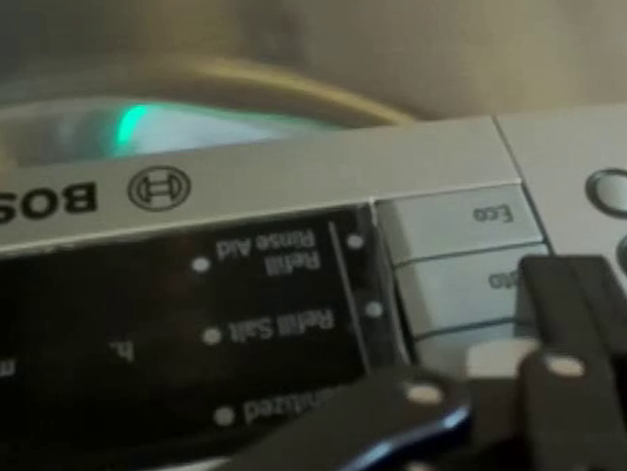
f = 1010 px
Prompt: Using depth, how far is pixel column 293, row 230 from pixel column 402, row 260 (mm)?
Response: 21 mm

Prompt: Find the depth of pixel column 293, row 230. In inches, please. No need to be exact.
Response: 7 in

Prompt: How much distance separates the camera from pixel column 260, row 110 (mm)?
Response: 235 mm

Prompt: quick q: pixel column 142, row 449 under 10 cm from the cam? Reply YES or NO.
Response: NO

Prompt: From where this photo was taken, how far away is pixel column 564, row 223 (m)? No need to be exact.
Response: 0.19 m

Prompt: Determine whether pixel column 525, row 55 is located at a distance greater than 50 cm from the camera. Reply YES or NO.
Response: NO

